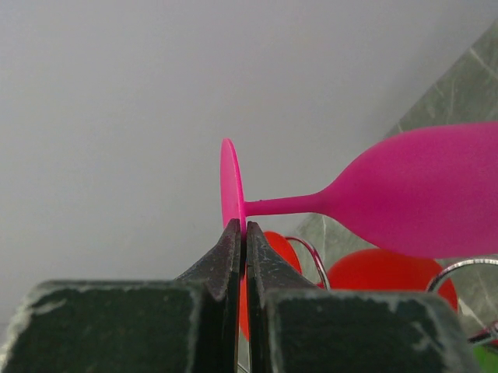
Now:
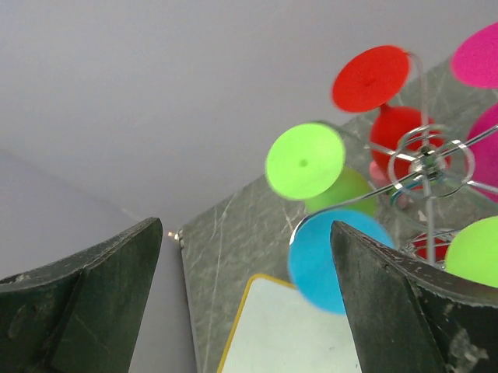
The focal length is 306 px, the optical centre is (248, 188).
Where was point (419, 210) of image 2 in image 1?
[460, 299]
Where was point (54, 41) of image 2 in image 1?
out of view
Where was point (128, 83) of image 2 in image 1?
[88, 233]
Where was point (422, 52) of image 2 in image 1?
[413, 73]
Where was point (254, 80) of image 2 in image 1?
[215, 181]
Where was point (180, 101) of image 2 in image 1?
[147, 227]
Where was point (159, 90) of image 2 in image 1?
[121, 227]
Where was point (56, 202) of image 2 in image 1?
hidden
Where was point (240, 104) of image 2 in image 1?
[212, 206]
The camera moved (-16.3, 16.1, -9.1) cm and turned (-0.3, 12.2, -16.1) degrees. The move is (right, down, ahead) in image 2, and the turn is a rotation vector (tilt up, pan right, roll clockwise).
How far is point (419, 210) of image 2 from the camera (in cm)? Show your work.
Same point in image 1: (460, 299)
Lens distortion: small
Corrected for the turn = (460, 299) rotated by (0.3, -12.2, 16.1) degrees = (342, 327)
Disparity in y = 327 - 210 = 117 px
Pixels from centre = 327 - 188 = 139 px
Depth = (focal length · move down - pixels from centre · move ahead) / disparity = (306 · 16.1 - 139 · (-9.1)) / 117 = (4926.6 - (-1264.9)) / 117 = 6191.5 / 117 = 52.9 cm
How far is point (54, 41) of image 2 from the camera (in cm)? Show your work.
Same point in image 1: out of view, so can't triangulate
Depth ≈ 44.3 cm
